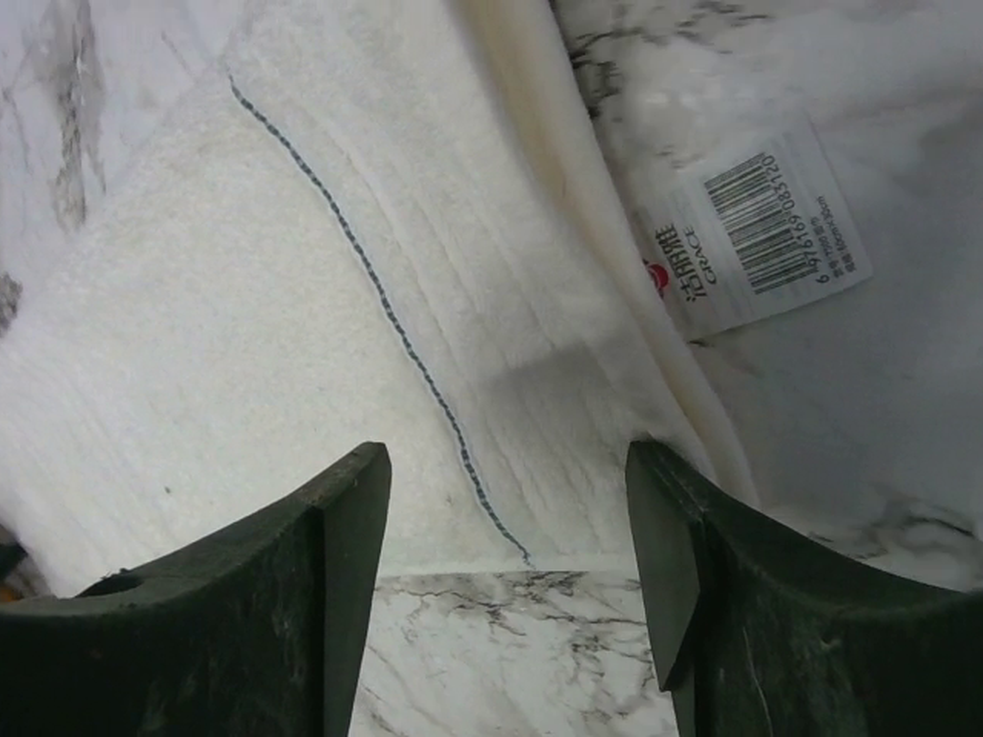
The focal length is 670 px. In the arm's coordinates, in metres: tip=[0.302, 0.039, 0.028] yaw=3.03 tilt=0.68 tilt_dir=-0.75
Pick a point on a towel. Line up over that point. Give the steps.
Towel: at (334, 284)
Going straight down, the gripper lands at: (539, 430)
Offset right in the image ≈ -0.062 m
Offset up in the image ≈ 0.025 m
Image right, in the arm's axes = (cos(yaw), sin(yaw)) = (cos(3.03), sin(3.03)) = (-0.994, 0.111)
Image up, in the arm's axes = (-sin(yaw), cos(yaw)) = (-0.111, -0.994)
Move = offset right × image right + offset up × image up = -0.062 × (-0.994, 0.111) + 0.025 × (-0.111, -0.994) = (0.059, -0.032) m
Goal = tip + move = (0.302, 0.039) + (0.059, -0.032) = (0.361, 0.007) m
Distance to move = √(0.059² + (-0.032)²) = 0.067 m
Already lined up (within 0.02 m)? 0.067 ≥ 0.02, so no
